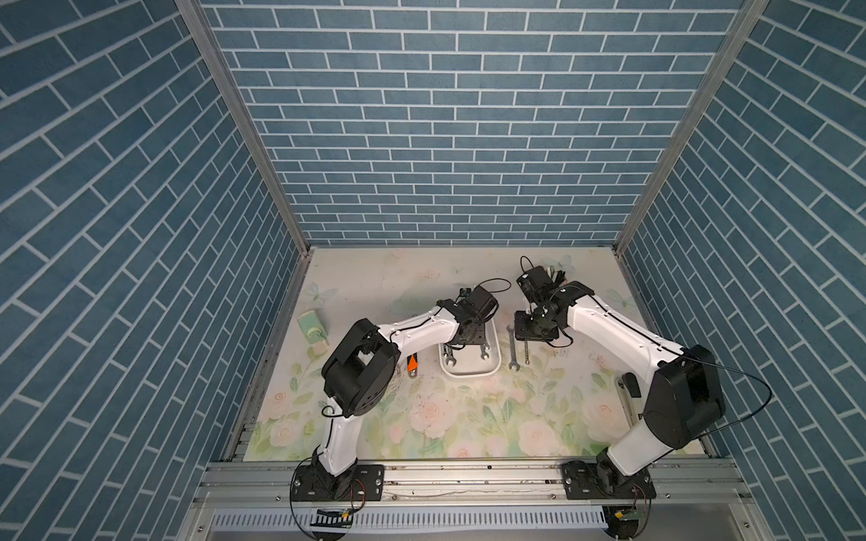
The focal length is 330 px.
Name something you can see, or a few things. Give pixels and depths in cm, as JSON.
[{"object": "green sponge block", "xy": [312, 327], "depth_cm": 93.5}, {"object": "aluminium base rail", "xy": [522, 485], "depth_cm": 76.3}]
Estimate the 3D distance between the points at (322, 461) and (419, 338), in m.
0.32
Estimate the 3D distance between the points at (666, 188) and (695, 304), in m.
0.37
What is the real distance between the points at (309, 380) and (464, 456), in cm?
46.1
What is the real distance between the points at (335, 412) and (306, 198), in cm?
78.7
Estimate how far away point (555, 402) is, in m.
0.88
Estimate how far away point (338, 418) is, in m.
0.55
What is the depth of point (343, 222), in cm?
118.3
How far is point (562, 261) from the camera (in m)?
1.21
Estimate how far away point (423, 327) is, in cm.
59.6
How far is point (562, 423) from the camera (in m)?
0.84
